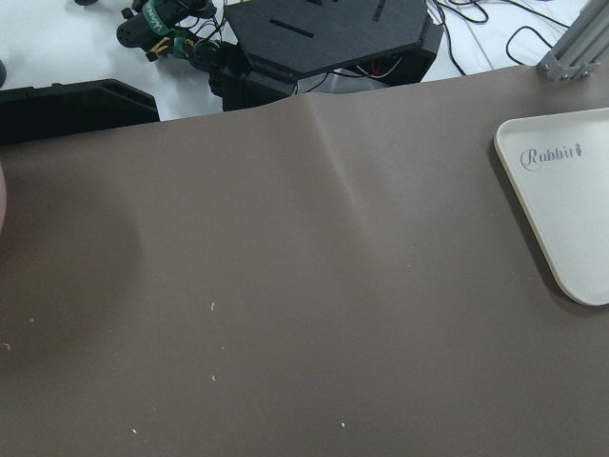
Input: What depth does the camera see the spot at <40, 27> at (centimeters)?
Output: 60.8cm.
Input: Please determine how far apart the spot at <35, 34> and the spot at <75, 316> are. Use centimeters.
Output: 44.8cm.
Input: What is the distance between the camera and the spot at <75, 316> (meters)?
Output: 0.370m.
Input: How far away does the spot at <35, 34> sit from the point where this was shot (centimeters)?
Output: 60.2cm.
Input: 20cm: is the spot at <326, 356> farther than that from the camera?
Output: Yep.
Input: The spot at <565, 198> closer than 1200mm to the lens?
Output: Yep.
